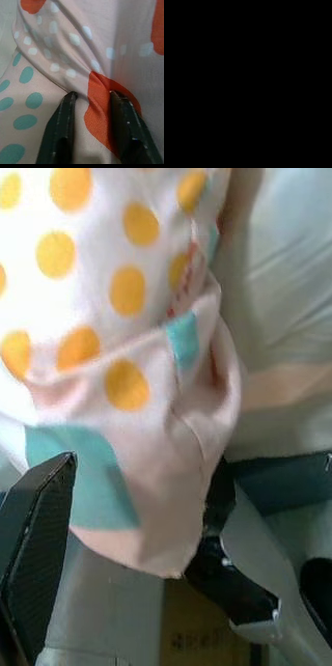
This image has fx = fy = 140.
The z-distance from the camera to the pillow at (99, 92) is 9.7 cm.
The distance from the camera to the point at (85, 8) comes out to 9.8 cm.
Of the point at (138, 130) and the point at (85, 48), the one in front from the camera's view is the point at (138, 130).
The point at (35, 114) is at a depth of 10.3 cm.
The camera depth at the point at (48, 6) is 10.6 cm.
The distance from the camera to the point at (132, 58) is 8.5 cm.
The estimated depth of the point at (67, 55) from the camera is 10.0 cm.
